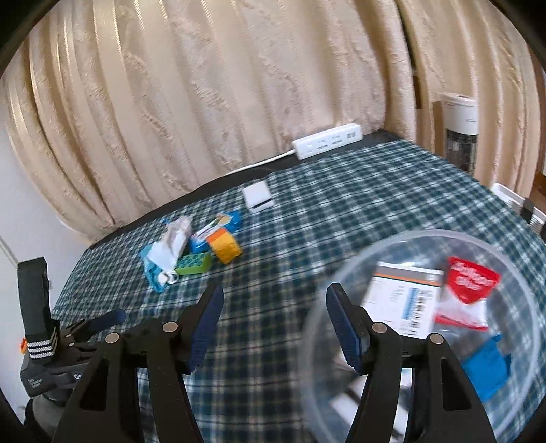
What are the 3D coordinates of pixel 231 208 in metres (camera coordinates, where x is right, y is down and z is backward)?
(-0.084, -0.045, -0.414)

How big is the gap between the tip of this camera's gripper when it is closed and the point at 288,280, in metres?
0.11

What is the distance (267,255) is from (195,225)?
0.21m

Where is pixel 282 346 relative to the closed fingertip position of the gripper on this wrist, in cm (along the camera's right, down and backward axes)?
(0.7, 7.2, -4.9)

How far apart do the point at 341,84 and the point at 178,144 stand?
0.43 m

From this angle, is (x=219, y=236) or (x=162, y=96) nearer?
(x=219, y=236)

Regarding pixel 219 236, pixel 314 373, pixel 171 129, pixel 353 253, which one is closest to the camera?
pixel 314 373

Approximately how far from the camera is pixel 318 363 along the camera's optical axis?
132 mm

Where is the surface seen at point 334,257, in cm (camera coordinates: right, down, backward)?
(7.1, 3.1, -23.7)

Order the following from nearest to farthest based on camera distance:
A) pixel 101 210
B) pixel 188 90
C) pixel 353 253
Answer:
pixel 353 253
pixel 188 90
pixel 101 210

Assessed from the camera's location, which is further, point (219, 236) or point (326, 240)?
point (219, 236)

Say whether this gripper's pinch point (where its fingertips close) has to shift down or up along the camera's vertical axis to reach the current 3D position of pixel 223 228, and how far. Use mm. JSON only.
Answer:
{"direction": "up", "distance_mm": 40}

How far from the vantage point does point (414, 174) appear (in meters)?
0.30

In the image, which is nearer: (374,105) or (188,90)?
(188,90)

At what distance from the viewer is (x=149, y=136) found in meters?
0.44

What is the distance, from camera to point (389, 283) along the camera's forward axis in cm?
15.8

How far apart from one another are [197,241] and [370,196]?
0.28 metres

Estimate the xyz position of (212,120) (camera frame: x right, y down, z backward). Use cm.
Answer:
(-14.5, -26.4, -43.7)

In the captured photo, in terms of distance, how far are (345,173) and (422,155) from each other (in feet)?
0.61

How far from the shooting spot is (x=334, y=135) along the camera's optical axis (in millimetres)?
472

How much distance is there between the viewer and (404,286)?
14.8 centimetres

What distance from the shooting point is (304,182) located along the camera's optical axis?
0.40 m

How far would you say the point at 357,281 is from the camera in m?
0.18

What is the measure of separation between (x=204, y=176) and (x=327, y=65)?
432 mm

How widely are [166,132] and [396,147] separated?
21.86 inches

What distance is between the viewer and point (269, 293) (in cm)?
23.1

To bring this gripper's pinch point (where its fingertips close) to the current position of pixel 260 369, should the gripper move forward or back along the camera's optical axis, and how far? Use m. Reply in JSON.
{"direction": "forward", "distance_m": 0.035}
